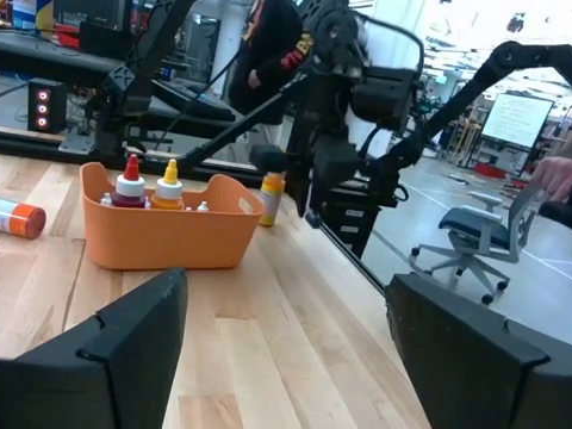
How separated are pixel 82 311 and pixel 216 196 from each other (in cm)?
25.5

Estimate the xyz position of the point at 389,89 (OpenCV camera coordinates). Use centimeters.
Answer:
(12.2, -14.9, 47.4)

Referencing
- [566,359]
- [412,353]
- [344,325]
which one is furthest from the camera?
[344,325]

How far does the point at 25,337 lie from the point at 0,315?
0.038 metres

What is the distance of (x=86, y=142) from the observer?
734 millimetres

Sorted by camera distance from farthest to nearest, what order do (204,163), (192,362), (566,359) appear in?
(204,163) → (192,362) → (566,359)

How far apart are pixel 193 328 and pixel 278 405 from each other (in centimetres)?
10.9

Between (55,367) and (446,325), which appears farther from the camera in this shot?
(446,325)

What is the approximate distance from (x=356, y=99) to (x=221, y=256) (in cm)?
25.1

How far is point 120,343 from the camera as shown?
0.200 ft

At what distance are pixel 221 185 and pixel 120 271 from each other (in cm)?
19.2

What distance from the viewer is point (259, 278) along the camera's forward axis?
478 mm

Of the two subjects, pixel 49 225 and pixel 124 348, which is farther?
pixel 49 225

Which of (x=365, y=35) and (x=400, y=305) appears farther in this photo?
(x=365, y=35)

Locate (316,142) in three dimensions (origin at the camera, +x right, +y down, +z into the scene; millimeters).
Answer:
(39, -97, 524)

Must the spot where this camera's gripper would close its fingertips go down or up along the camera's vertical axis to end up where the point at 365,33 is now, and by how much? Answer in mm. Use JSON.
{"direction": "up", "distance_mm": 236}

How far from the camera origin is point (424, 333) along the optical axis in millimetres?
89

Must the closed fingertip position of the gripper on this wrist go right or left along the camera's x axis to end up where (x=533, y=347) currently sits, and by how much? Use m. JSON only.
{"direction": "right", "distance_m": 0.040}

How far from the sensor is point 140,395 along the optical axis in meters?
0.069

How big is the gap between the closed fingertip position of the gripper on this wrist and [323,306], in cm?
36.3

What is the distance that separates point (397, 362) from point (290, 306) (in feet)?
0.412

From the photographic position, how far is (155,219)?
399 mm

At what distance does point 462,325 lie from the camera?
7.6 centimetres

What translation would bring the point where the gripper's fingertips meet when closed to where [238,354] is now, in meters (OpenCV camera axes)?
(-0.045, 0.109, 0.242)

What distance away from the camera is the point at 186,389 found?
0.300 m

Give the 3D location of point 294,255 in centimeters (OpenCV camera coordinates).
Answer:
(1.1, 5.9, 55.2)

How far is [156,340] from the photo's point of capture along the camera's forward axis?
77mm
